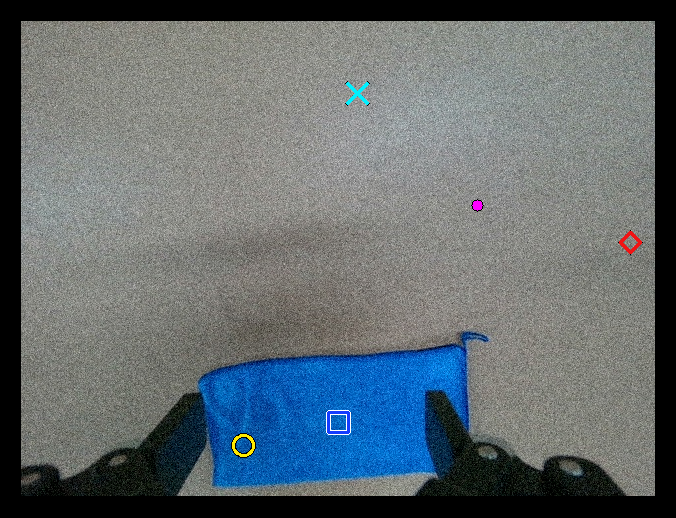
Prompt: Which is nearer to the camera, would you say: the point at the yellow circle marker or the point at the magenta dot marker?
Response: The point at the magenta dot marker.

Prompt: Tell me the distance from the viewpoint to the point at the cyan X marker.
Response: 352 millimetres.

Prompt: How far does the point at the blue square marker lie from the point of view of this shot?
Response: 425 millimetres.

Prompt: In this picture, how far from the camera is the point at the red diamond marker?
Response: 372 millimetres.

